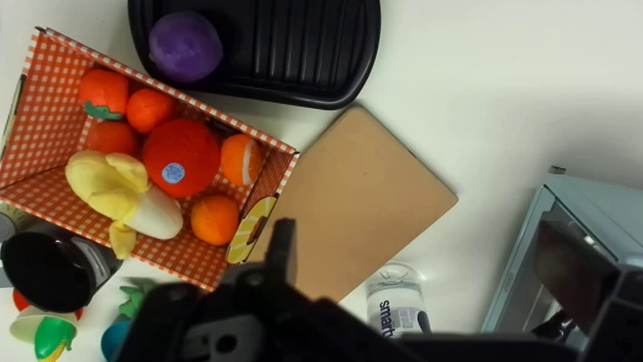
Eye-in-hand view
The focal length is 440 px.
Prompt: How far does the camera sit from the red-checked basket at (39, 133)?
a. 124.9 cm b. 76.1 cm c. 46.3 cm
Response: c

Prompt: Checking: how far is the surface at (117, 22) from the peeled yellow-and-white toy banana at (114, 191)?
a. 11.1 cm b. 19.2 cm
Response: b

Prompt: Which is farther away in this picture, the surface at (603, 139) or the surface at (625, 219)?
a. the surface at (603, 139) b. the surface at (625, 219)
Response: a

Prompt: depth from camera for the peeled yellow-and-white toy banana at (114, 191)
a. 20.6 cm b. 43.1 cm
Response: b

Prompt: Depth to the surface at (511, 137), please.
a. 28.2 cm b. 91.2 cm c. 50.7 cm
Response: c

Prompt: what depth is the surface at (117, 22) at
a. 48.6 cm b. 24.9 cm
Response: a

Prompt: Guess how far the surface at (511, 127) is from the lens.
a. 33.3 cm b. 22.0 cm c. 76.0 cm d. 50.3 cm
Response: d

